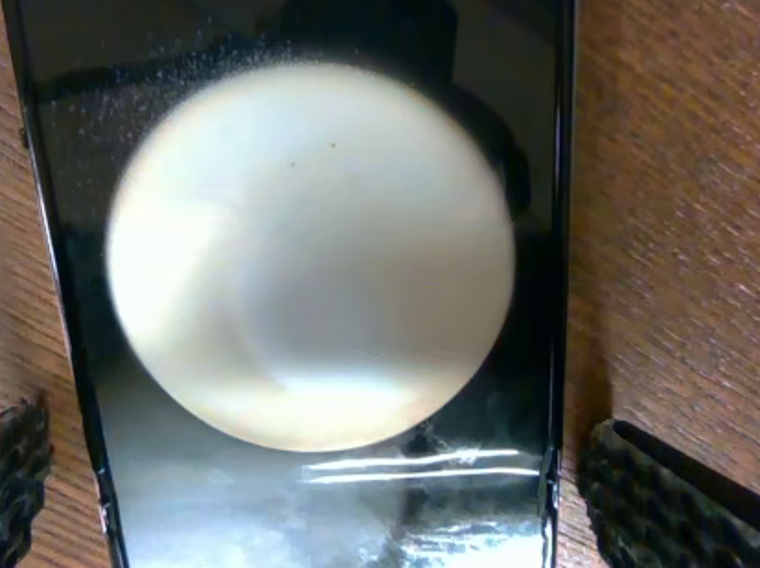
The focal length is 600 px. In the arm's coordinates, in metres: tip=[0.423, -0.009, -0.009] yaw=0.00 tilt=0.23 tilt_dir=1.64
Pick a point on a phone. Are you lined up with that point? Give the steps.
Phone: pixel (295, 63)
Spot straight below the gripper: (320, 450)
Gap right in the image: about -0.003 m
Gap up in the image: about 0.059 m
Image right, in the arm's axes = (cos(yaw), sin(yaw)) = (cos(0.00), sin(0.00)) = (1.000, 0.000)
Image up, in the arm's axes = (-sin(yaw), cos(yaw)) = (0.000, 1.000)
Move = gap right * image right + gap up * image up = -0.003 * (1.000, 0.000) + 0.059 * (0.000, 1.000) = (-0.003, 0.059) m
New position = tip + move = (0.423, -0.009) + (-0.003, 0.059) = (0.420, 0.050) m
Distance to move = sqrt((-0.003)^2 + 0.059^2) = 0.059 m
Lined up (within 0.02 m)? 0.059 >= 0.02, so no
